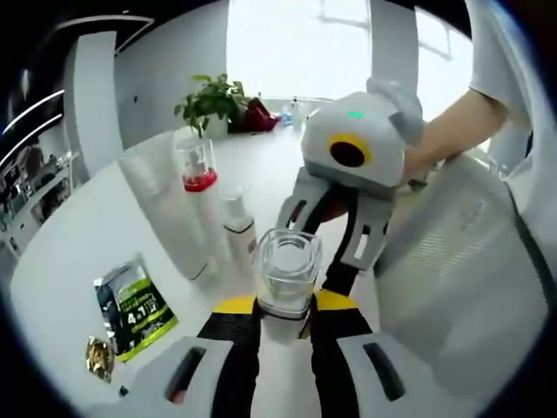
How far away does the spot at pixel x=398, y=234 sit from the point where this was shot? 9.1 inches
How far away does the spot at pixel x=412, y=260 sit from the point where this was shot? 7.4 inches
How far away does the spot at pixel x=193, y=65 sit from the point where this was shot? 67.6 inches
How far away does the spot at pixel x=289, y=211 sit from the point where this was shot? 6.1 inches
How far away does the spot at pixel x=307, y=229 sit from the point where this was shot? 5.9 inches
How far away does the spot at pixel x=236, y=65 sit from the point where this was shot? 69.7 inches
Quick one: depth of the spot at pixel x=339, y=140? 4.0 inches
